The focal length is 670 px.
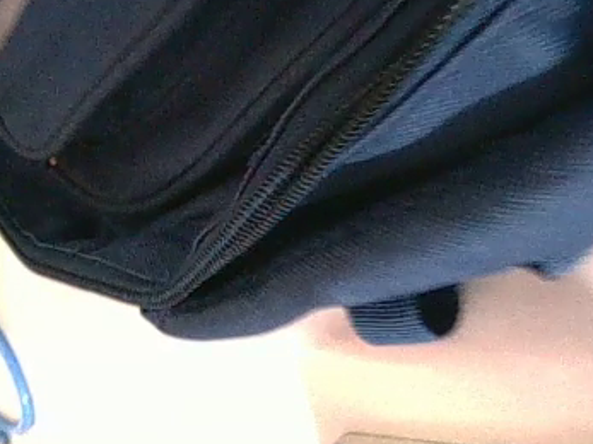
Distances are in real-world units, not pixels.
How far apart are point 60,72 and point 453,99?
0.431 ft

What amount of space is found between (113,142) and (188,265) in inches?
2.57

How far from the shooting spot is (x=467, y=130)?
0.110 metres

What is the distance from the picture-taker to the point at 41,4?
0.195 m

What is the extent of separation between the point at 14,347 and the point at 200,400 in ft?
0.689

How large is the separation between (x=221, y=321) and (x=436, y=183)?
0.069m

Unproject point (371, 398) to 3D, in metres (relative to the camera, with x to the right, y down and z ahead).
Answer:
(0.027, 0.064, 0.243)

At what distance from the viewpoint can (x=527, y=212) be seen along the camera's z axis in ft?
0.358

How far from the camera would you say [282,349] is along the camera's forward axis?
26.7cm

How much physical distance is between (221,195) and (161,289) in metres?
0.032

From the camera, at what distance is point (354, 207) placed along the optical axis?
135 mm

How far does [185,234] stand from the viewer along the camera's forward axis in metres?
0.184

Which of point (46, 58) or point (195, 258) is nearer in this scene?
point (195, 258)

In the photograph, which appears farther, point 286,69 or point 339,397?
point 339,397

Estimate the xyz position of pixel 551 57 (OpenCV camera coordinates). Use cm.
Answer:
(3.6, -2.3, 10.0)

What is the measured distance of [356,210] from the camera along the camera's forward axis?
13.4 centimetres

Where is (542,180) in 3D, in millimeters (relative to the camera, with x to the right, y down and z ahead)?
(37, -6, 106)

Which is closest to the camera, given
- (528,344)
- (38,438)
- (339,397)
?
(528,344)

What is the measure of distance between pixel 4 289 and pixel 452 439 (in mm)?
334

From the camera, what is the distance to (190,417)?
12.95 inches

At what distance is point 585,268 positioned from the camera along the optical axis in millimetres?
180

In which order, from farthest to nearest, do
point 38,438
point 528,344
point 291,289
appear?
point 38,438 > point 528,344 > point 291,289

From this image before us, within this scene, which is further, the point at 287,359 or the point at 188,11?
the point at 287,359
